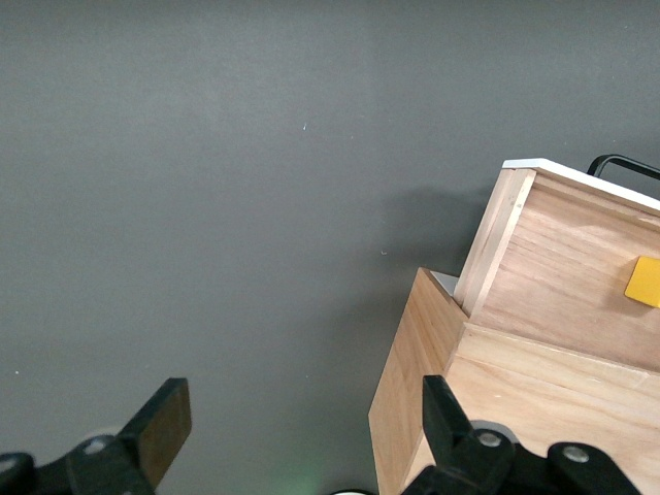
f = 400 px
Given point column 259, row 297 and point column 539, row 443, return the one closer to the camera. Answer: Point column 539, row 443
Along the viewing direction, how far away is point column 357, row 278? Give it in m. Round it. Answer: 0.59 meters
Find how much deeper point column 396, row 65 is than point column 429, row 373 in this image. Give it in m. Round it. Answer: 0.08 meters
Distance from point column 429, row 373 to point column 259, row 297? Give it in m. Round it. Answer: 0.28 meters
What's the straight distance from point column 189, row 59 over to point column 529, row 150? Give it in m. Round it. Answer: 0.47 meters
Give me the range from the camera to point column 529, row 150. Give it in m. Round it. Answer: 0.54 meters
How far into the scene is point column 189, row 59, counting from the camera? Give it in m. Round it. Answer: 0.51 meters
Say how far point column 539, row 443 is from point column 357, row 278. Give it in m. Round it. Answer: 0.30 meters
